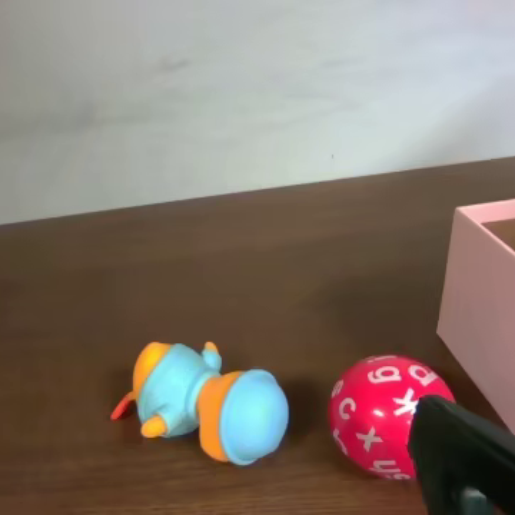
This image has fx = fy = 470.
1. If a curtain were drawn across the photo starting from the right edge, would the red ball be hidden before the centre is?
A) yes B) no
A) yes
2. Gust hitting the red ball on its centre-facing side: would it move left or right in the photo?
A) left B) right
B) right
